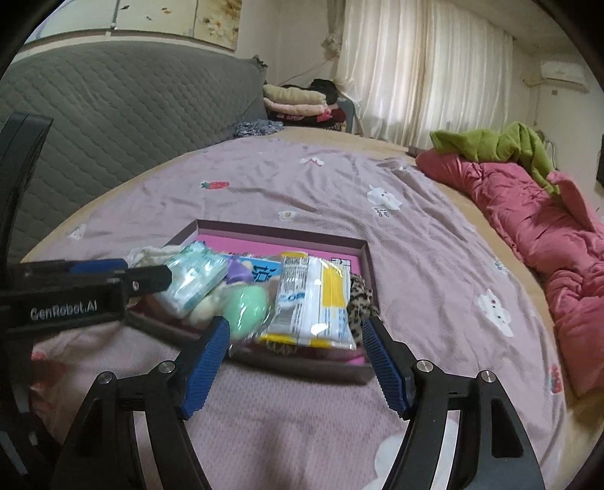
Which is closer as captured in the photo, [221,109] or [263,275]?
[263,275]

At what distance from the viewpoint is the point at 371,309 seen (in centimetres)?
19.9

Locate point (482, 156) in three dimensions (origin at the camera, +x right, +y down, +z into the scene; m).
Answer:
(0.760, -0.418, 0.665)

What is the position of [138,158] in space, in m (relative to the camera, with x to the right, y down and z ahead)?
(-0.567, -0.357, 0.629)

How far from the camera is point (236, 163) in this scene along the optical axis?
0.686m

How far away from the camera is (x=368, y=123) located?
2305mm

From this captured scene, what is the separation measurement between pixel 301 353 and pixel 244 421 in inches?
3.36

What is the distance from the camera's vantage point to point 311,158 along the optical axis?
774 mm

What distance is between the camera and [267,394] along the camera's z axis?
0.619ft

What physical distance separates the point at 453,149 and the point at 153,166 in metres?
1.207

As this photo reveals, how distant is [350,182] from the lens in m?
0.616

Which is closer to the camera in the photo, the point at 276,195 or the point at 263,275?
the point at 263,275

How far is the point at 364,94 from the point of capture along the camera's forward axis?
209.5cm

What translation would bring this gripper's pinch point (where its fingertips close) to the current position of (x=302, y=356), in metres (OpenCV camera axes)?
(0.003, 0.050, 0.065)

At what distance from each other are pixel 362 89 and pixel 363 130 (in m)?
0.519

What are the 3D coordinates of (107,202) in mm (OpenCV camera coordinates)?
(-517, -151, 460)

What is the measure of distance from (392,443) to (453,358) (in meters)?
0.136

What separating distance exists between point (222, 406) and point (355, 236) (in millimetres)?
341

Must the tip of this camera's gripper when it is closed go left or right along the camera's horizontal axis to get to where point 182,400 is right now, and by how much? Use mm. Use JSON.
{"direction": "left", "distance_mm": 39}

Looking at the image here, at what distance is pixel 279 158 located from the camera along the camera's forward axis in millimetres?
741

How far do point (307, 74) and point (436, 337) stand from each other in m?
2.834

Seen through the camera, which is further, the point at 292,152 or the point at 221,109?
the point at 221,109

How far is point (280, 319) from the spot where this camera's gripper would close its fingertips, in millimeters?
63

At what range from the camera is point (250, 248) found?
14.87 inches

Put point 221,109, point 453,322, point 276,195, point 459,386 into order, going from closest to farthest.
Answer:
point 459,386, point 453,322, point 276,195, point 221,109

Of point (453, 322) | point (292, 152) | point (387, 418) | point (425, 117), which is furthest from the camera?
point (425, 117)

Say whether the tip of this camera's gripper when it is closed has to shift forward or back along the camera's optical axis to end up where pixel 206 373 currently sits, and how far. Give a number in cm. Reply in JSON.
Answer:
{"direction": "back", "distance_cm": 4.9}
